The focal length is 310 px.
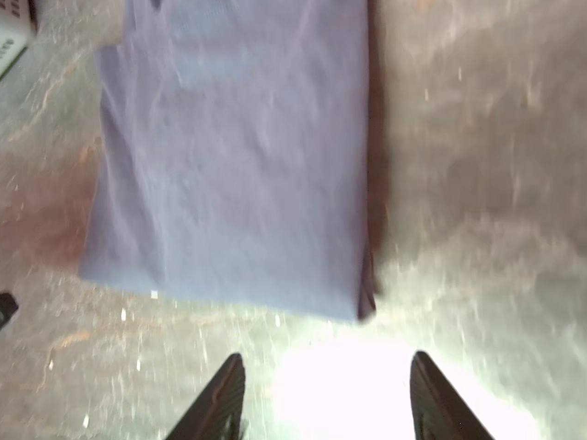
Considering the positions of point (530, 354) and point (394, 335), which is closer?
point (530, 354)

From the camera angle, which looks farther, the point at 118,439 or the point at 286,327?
the point at 118,439

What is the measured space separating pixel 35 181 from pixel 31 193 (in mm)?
16

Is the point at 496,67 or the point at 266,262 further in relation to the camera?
the point at 266,262

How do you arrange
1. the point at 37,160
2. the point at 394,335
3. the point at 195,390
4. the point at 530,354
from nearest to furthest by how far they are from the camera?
the point at 530,354 → the point at 394,335 → the point at 195,390 → the point at 37,160

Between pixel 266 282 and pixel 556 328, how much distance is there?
0.473 feet

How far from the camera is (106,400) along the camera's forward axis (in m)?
0.32

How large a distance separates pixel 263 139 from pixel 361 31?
0.280ft

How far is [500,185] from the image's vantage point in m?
0.14

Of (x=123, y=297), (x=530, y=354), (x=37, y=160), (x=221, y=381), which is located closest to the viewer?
(x=221, y=381)

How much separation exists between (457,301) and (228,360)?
0.381 feet

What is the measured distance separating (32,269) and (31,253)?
18mm

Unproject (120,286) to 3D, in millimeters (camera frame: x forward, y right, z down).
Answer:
(278, -141, 51)

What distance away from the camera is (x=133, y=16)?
0.965 feet

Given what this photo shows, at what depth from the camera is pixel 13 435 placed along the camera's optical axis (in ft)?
1.38

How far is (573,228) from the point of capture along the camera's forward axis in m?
0.12

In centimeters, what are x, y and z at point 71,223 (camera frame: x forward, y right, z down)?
(35.6, -23.3, 0.2)

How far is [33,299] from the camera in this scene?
0.40 meters

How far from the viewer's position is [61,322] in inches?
14.40

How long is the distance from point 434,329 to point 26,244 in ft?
1.54

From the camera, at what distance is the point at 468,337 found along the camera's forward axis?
150 millimetres

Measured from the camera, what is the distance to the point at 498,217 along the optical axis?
0.462 ft

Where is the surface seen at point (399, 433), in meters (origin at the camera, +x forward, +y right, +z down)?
(0.170, 0.058, 0.107)
